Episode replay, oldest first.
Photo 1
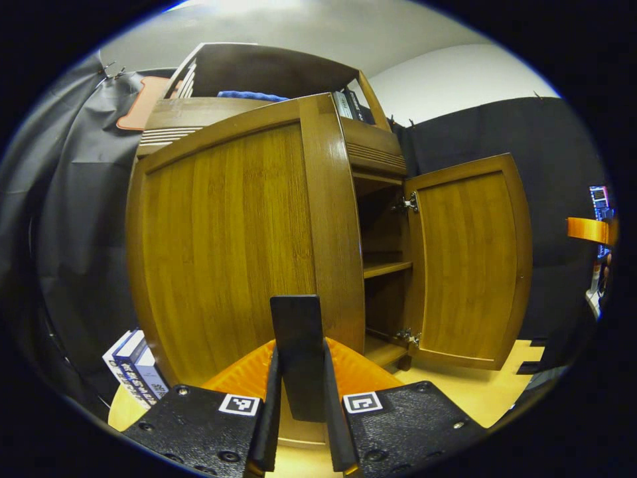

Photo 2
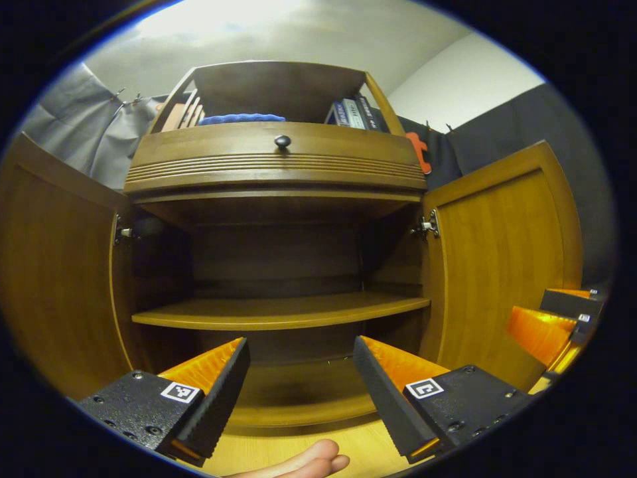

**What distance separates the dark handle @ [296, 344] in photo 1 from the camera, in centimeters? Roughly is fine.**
approx. 11 cm

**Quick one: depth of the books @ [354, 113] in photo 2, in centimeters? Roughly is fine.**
approx. 49 cm

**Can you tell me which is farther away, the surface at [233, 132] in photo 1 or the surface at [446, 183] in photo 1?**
the surface at [446, 183] in photo 1

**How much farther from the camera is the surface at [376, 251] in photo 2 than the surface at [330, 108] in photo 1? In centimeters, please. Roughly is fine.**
40 cm

